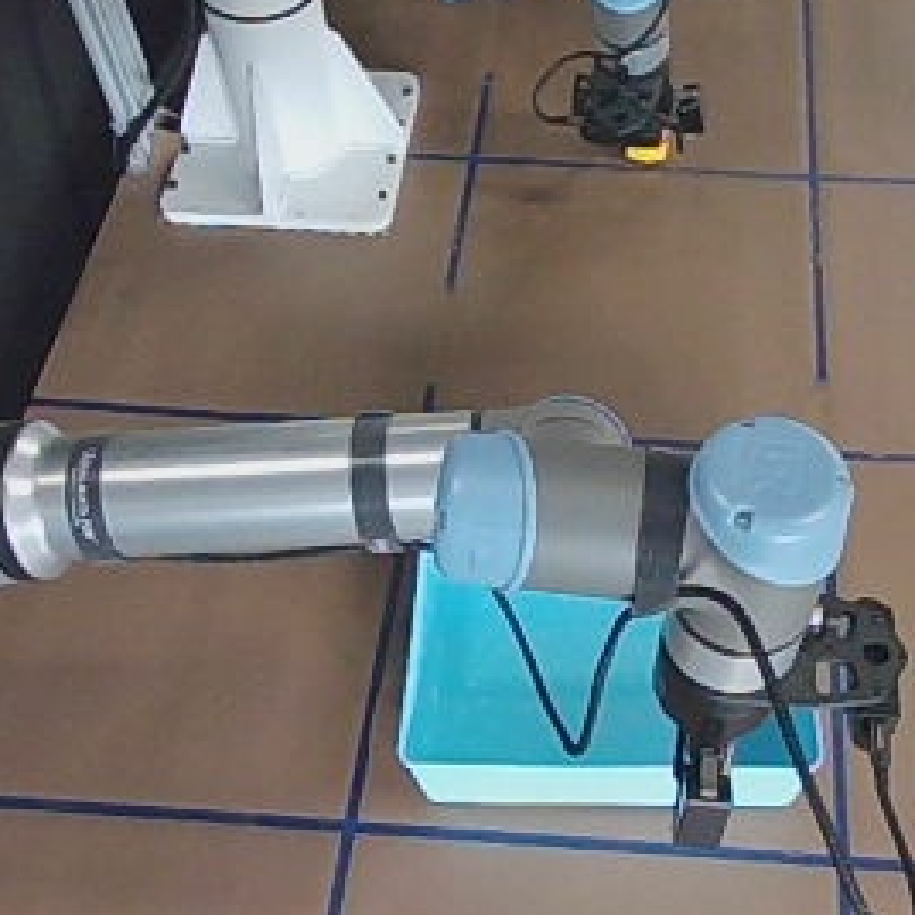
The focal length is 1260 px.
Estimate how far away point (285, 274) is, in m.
1.375
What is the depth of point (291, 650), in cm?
111.6
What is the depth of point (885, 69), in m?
1.579
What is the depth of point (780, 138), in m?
1.505
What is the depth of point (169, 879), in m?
1.001
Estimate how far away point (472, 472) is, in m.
0.586
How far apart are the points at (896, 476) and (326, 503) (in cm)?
67.4
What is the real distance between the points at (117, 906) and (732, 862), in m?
0.484
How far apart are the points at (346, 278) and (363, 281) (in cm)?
2.0
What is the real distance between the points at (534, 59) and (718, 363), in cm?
53.5
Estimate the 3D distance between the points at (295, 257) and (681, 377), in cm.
45.0
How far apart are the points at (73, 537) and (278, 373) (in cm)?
59.0
